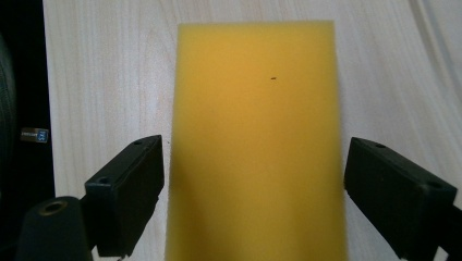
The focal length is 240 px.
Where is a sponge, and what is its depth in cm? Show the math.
Location: (256, 135)
Opposite edges: (172, 141), (339, 141)
Apparent span = 339 − 172 = 167 px
Actual span ≈ 6.8 cm
Depth = focal length × actual span / apparent span = 240 × 6.8 / 167 = 9.8 cm
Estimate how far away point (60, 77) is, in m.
0.144
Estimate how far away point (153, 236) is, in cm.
12.6
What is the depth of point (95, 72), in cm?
14.4
